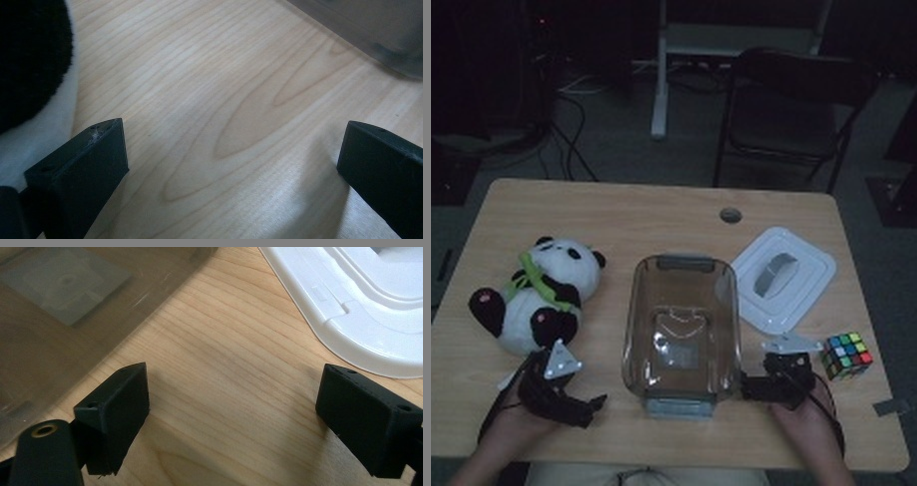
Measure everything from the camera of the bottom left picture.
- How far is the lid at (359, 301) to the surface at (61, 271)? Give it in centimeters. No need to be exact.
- 19 centimeters.
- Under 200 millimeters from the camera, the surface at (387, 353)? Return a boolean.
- True
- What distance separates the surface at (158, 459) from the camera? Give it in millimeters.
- 91 millimeters.
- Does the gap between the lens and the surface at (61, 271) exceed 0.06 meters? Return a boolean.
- True
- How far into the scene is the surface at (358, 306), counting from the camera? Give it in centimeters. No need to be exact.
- 12 centimeters.
